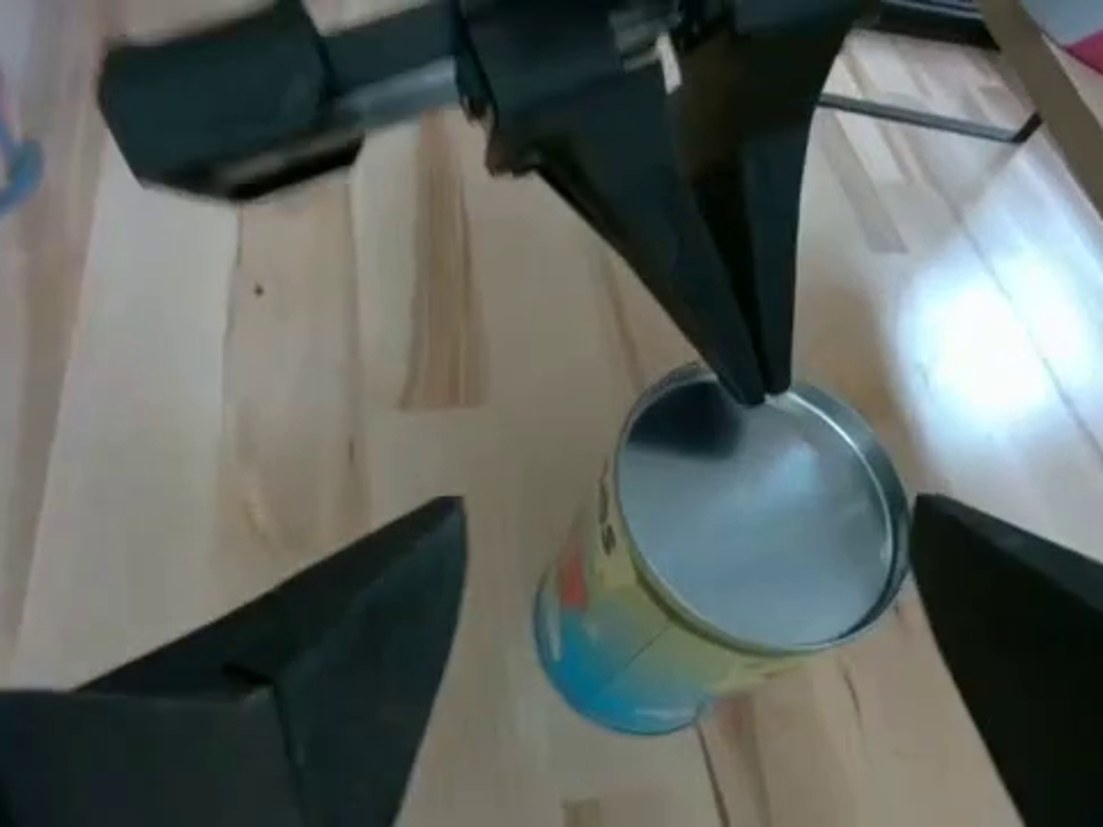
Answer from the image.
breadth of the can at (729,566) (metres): 0.062
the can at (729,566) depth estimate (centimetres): 15.1
